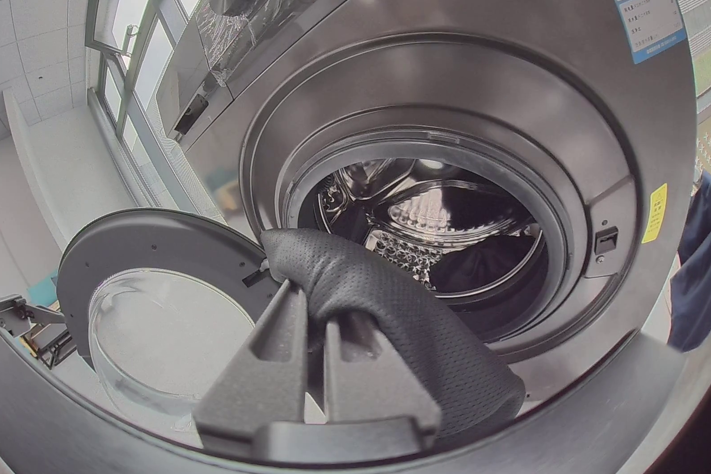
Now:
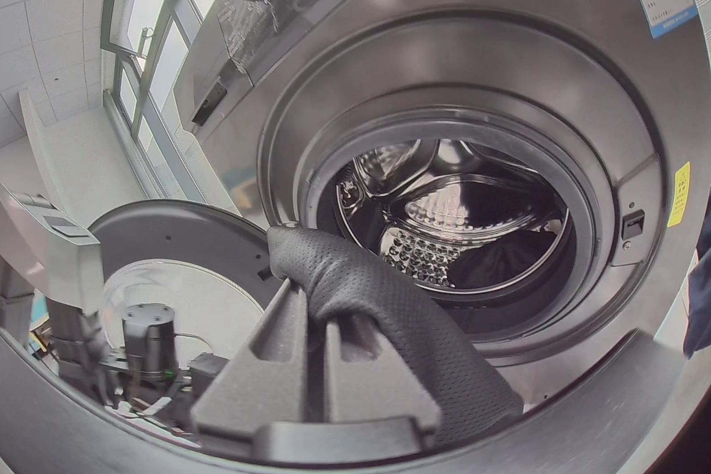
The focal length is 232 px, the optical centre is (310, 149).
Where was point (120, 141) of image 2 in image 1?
[105, 141]
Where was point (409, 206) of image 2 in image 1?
[392, 209]
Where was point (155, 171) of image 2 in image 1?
[140, 170]
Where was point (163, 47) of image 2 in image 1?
[148, 45]
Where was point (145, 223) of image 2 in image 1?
[131, 233]
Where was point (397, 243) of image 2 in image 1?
[380, 245]
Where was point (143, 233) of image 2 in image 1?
[129, 242]
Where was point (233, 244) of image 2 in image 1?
[218, 252]
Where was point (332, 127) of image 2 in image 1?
[310, 142]
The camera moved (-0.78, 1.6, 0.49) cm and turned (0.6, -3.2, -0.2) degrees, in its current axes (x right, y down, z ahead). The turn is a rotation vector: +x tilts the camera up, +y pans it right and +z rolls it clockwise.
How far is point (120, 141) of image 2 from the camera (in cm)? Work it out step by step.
Same point in image 1: (105, 141)
Lens distortion: too large to triangulate
Depth by eye ≈ 297.9 cm
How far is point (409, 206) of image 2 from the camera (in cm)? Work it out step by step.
Same point in image 1: (392, 209)
Lens distortion: small
With the camera's turn undone = (392, 209) rotated by (-0.6, 3.2, 0.2) degrees = (407, 213)
Disparity in y = 213 - 206 = 7 px, too small to triangulate
Depth by eye ≈ 53.6 cm
